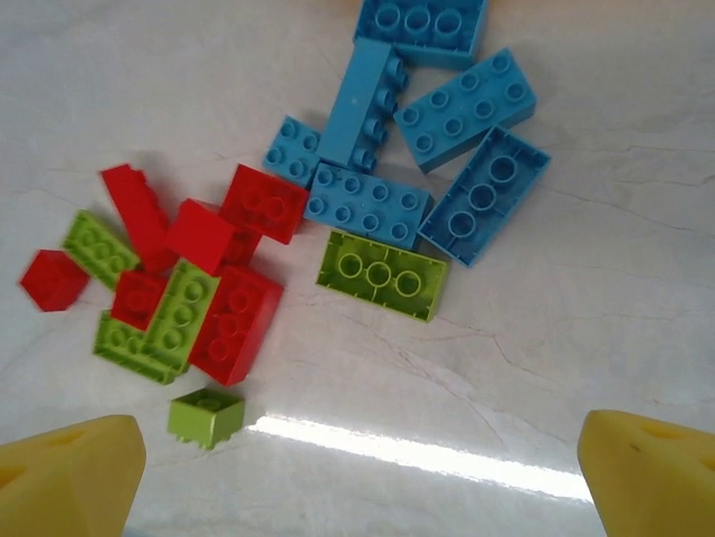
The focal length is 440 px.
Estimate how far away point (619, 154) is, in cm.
21.2
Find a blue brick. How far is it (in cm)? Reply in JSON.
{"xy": [445, 123], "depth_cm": 21.4}
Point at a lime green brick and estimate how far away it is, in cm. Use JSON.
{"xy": [205, 416], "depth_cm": 24.5}
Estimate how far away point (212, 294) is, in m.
0.256
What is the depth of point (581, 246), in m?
0.216
